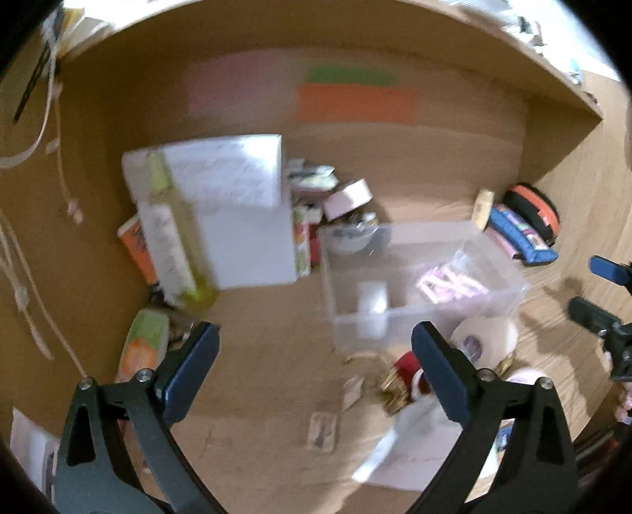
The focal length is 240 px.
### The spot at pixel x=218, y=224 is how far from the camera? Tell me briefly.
29.0 centimeters, roughly.

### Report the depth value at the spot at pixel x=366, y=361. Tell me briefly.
24.6 centimeters or so.

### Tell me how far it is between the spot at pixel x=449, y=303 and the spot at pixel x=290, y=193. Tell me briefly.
About 22.1 centimeters, straight-line.

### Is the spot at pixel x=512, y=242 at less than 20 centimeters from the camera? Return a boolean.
False

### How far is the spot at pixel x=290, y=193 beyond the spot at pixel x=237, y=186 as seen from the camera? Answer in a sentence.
My estimate is 6.9 centimeters.

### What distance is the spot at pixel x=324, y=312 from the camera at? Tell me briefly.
Looks like 30.7 centimeters.

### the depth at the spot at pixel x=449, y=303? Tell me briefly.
About 21.1 centimeters from the camera.

